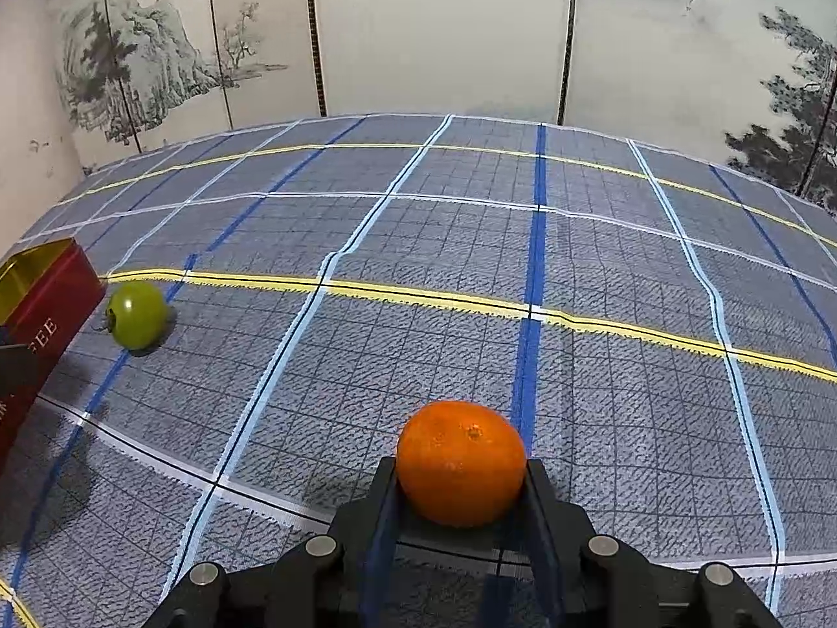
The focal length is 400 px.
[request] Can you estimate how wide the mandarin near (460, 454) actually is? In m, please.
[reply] Approximately 0.035 m.
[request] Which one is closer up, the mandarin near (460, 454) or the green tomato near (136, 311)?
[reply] The mandarin.
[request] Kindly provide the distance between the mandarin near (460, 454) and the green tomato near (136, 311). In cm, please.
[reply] Approximately 17.2 cm.
